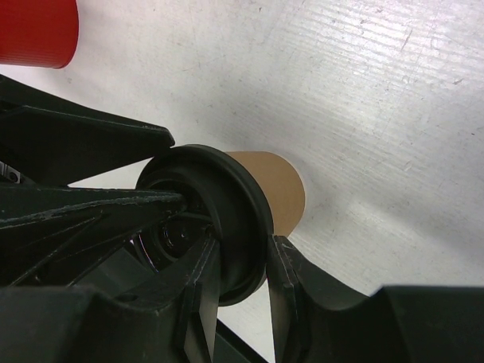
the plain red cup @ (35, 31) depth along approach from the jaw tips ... 22.8 cm
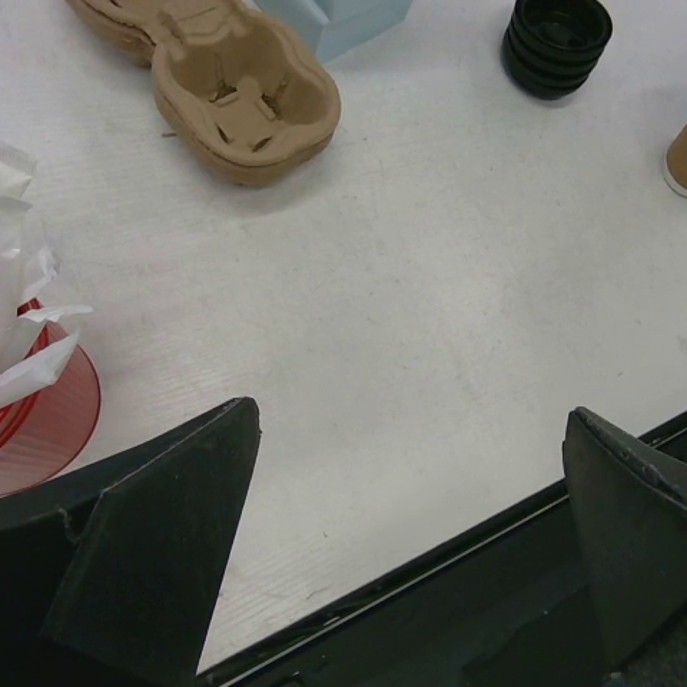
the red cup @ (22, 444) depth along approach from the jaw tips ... 3.5 cm
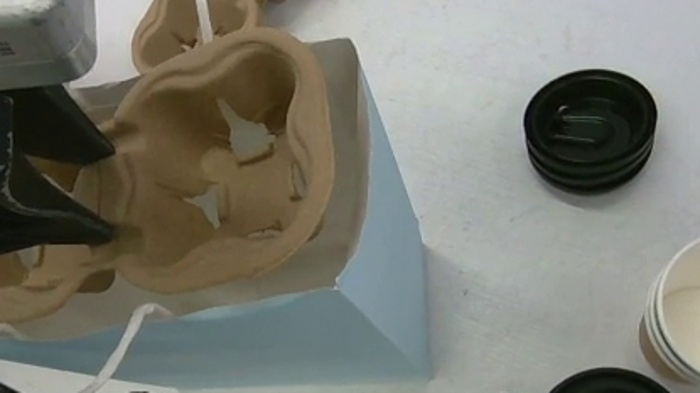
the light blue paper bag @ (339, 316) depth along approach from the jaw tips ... 9.5 cm
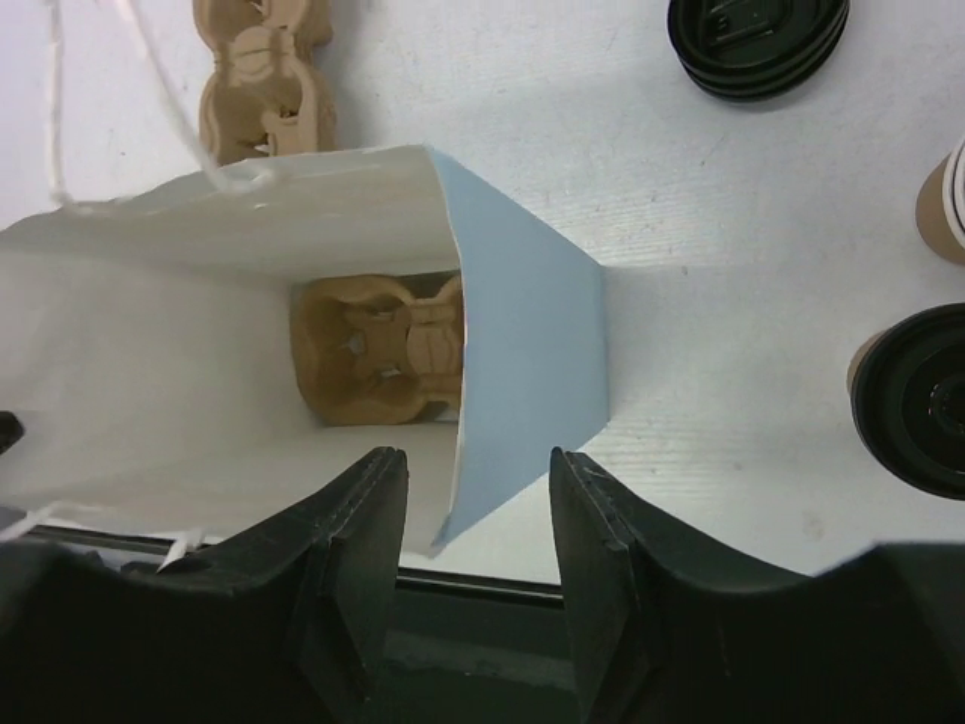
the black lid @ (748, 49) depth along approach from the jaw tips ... 26.2 cm
